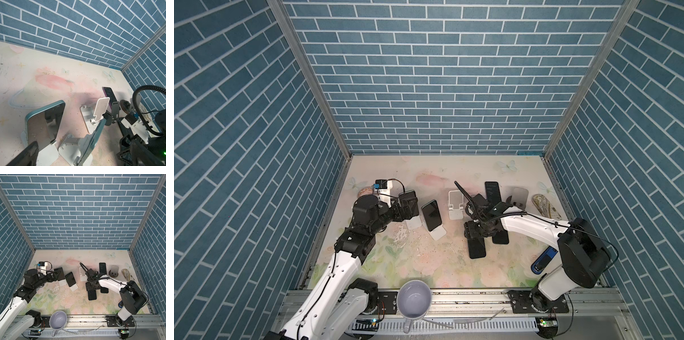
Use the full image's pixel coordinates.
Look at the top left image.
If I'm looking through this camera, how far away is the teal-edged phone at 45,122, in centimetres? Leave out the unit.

16.6

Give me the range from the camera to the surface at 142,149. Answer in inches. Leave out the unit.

2.9

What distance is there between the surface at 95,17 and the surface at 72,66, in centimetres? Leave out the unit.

26.1

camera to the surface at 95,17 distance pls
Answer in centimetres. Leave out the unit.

50.0

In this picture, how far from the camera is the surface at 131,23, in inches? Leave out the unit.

23.4

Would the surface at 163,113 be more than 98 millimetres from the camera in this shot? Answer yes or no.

Yes.

